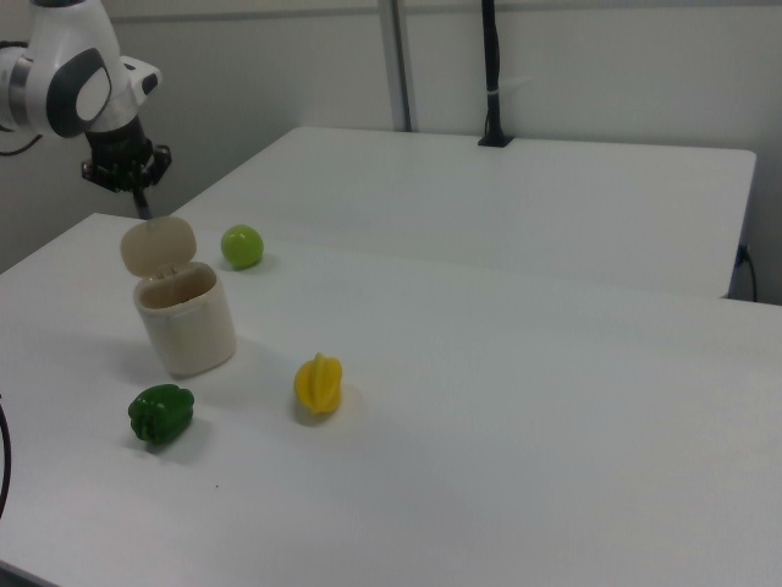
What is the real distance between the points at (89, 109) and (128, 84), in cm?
11.0
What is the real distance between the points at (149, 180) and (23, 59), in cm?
29.4
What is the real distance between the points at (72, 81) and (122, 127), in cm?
16.4
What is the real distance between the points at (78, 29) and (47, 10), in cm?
3.7
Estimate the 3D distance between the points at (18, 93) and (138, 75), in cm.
19.6
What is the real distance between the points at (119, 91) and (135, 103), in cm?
4.1
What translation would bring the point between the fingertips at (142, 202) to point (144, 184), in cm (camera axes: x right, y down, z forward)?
1.8, -2.2, -4.4
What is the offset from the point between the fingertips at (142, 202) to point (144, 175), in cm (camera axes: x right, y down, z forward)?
1.7, -3.6, -3.9
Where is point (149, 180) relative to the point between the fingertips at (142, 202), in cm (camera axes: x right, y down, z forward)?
2.6, -2.7, -4.6
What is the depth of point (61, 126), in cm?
85.6
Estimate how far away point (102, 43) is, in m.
0.895
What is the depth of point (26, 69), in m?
0.831
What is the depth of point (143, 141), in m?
1.048
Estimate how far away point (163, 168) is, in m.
1.099
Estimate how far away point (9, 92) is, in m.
0.833
